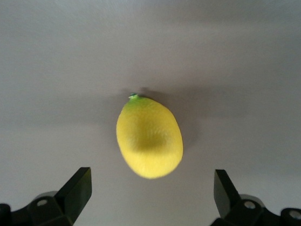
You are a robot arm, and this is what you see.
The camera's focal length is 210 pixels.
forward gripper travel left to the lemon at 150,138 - 0.036 metres
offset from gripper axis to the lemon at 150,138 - left 0.005 metres / up 0.023 metres
